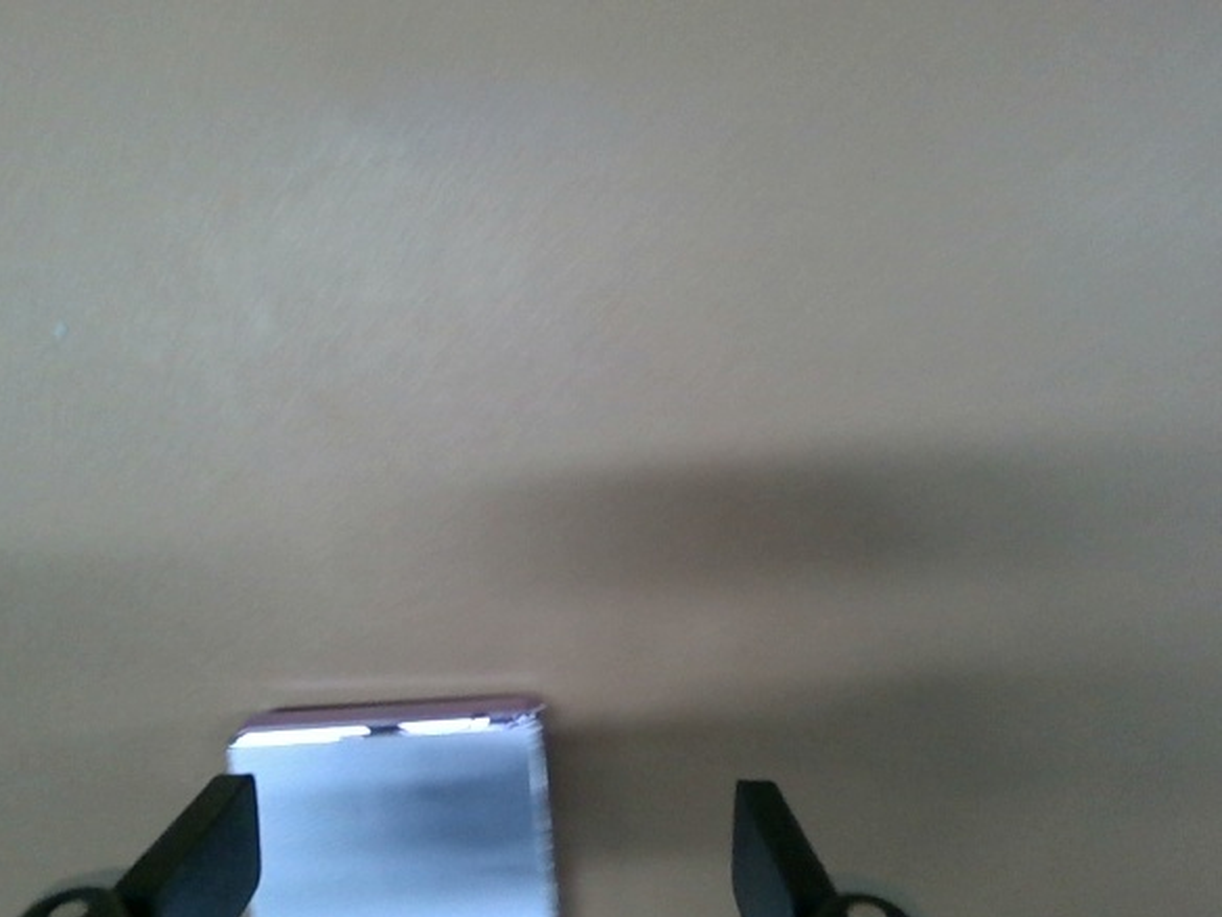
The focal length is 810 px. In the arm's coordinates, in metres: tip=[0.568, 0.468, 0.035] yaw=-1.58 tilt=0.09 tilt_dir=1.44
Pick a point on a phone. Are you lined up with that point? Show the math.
Phone: pixel (406, 859)
Going straight down, the gripper lands at: (521, 746)
Error right in the image: about -0.029 m
Error up in the image: about -0.029 m
Image right, in the arm's axes = (cos(yaw), sin(yaw)) = (cos(-1.58), sin(-1.58)) = (-0.009, -1.000)
Image up, in the arm's axes = (-sin(yaw), cos(yaw)) = (1.000, -0.009)
Move = error right * image right + error up * image up = -0.029 * (-0.009, -1.000) + (-0.029) * (1.000, -0.009) = (-0.029, 0.029) m
New position = tip + move = (0.568, 0.468) + (-0.029, 0.029) = (0.539, 0.497) m
Length of the move = sqrt((-0.029)^2 + 0.029^2) = 0.041 m
Lined up (within 0.02 m)? 0.041 >= 0.02, so no
